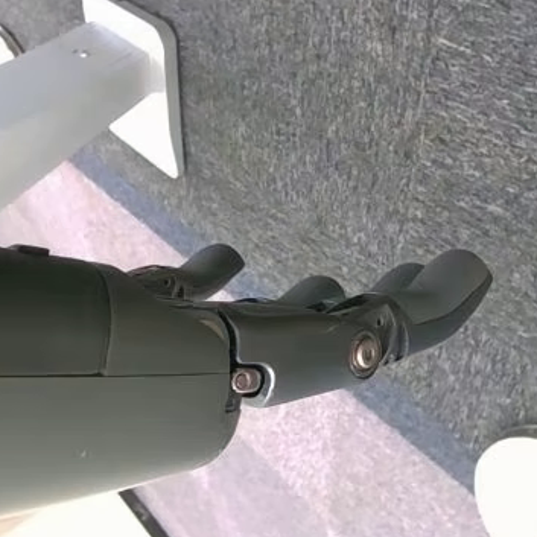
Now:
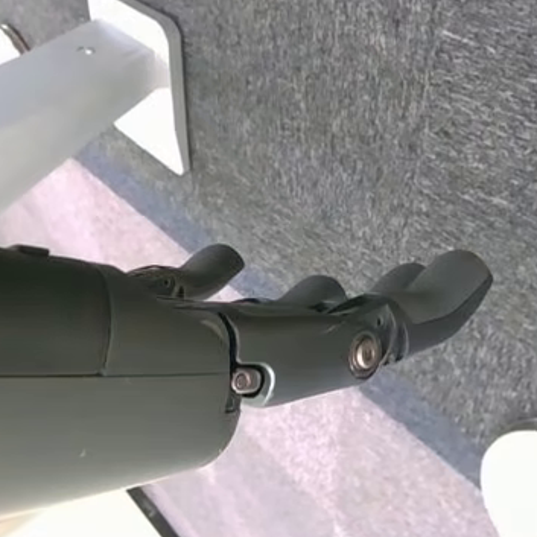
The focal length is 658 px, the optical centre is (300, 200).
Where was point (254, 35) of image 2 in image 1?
[250, 40]
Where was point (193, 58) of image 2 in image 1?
[189, 62]
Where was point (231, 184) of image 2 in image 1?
[226, 189]
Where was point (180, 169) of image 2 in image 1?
[174, 173]
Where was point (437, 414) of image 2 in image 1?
[431, 420]
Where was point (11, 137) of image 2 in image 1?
[5, 141]
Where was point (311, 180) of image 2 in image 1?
[306, 185]
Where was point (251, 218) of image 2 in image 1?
[246, 222]
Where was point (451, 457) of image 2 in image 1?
[444, 462]
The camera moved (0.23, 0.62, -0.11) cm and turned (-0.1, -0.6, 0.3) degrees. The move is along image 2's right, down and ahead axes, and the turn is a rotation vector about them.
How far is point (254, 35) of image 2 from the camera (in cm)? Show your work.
Match in image 1: (250, 40)
Lens distortion: small
With the camera's turn undone = (250, 40) rotated by (0.1, 0.6, -0.3) degrees = (256, 39)
Parallax in y = 39 - 35 = 4 px, too small to triangulate
Estimated depth ~ 98.7 cm
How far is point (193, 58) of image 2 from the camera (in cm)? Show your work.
Match in image 1: (189, 62)
Lens distortion: small
With the camera's turn undone = (189, 62) rotated by (0.1, 0.6, -0.3) degrees = (195, 62)
Parallax in y = 62 - 58 = 4 px, too small to triangulate
Estimated depth ~ 114.2 cm
